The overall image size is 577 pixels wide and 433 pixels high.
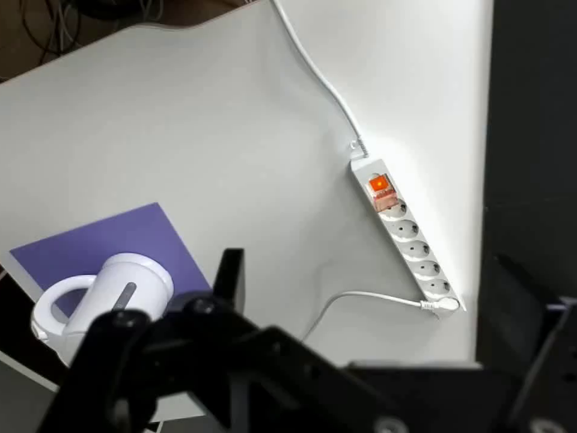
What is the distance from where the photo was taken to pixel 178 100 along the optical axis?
2.038ft

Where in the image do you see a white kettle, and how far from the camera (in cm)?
[120, 294], 70.5 cm

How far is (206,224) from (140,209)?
11.1 cm

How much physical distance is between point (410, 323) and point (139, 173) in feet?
1.788

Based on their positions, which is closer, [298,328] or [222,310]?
[222,310]

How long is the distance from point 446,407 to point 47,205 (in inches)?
31.12

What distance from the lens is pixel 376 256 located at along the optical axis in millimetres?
738

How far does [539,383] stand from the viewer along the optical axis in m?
0.082

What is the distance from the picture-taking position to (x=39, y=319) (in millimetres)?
693

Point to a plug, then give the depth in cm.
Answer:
(446, 305), 72.6 cm

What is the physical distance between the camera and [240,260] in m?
0.148

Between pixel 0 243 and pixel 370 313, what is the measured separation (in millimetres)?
685

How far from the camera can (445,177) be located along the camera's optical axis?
0.650 metres

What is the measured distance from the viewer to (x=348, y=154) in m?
0.642

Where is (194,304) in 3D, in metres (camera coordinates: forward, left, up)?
(0.114, 0.025, -0.023)

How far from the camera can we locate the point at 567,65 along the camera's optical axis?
553mm

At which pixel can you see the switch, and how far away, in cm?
(378,183), 62.4 cm

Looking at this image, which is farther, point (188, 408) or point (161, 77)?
point (188, 408)

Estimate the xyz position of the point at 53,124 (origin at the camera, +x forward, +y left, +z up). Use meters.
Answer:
(0.660, 0.354, 0.139)
